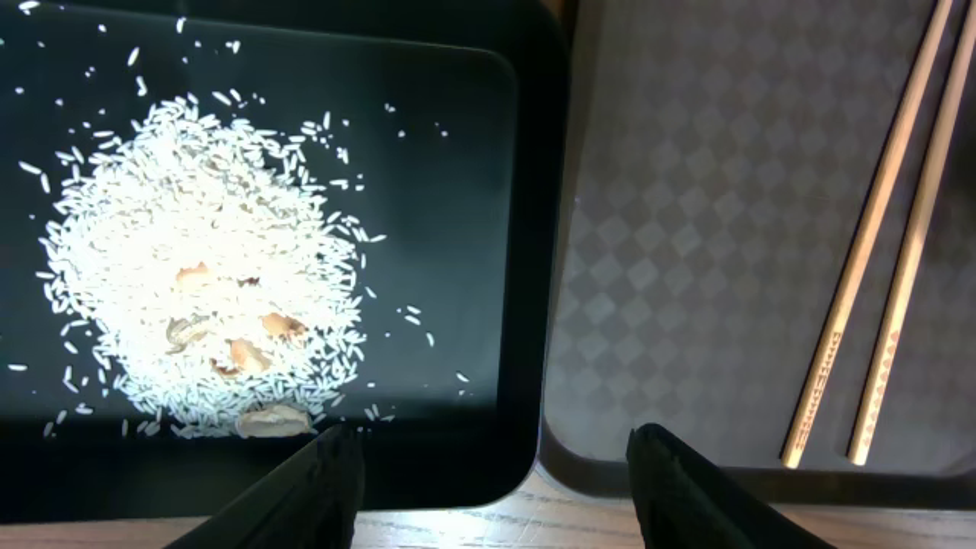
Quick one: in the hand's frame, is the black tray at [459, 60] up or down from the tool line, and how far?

6.2 cm up.

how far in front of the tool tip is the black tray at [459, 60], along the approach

14.2 cm.

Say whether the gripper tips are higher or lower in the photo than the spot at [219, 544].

Higher.

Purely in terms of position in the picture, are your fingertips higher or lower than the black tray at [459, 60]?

Lower.

